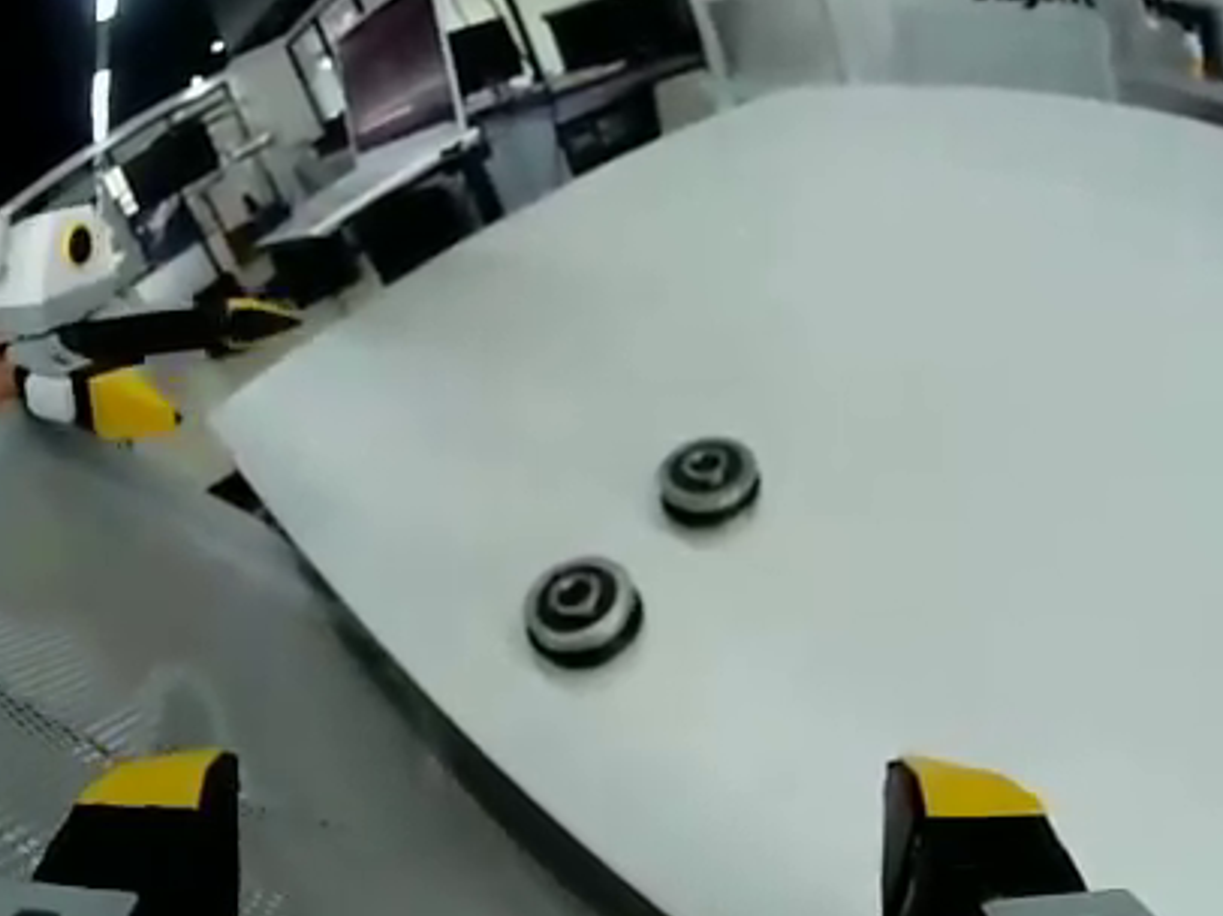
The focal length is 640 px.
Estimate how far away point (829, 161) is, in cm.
60.8
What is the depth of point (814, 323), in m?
0.357
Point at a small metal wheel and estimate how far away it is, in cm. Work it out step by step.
Pixel: (585, 604)
Opposite edges: (527, 632), (636, 595)
Span in the image = √((636 - 527)² + (632 - 595)²) = 115 px
Actual span ≈ 4.2 cm
Distance = focal length · actual span / span in the image = 640 · 4.2 / 115 = 23.4 cm
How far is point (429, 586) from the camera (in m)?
0.287
